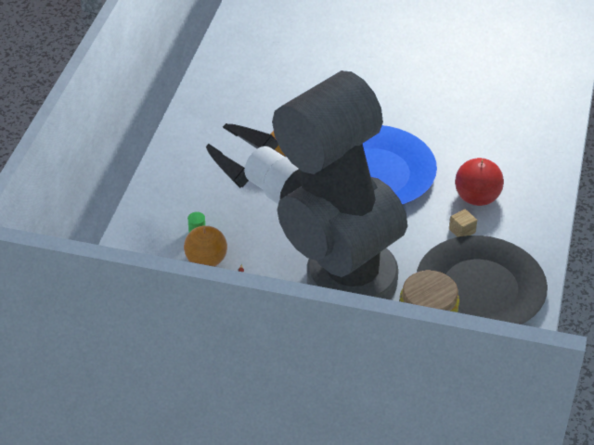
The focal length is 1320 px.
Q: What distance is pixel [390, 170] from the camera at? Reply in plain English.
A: The camera depth at pixel [390, 170] is 2.25 meters.
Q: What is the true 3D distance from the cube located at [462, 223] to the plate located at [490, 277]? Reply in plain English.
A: The actual distance between the cube located at [462, 223] and the plate located at [490, 277] is close to 0.10 meters.
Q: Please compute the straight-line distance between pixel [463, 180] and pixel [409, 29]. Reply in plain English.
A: The distance separating pixel [463, 180] and pixel [409, 29] is roughly 0.50 meters.
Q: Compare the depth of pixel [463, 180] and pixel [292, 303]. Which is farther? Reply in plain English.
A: Between pixel [463, 180] and pixel [292, 303], the more distant from the lens is pixel [463, 180].
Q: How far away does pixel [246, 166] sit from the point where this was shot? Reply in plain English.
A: The estimated depth of pixel [246, 166] from the camera is 2.07 meters.
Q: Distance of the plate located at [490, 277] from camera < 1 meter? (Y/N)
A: N.
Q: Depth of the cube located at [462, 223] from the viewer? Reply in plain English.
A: The z-distance from the camera to the cube located at [462, 223] is 2.12 meters.
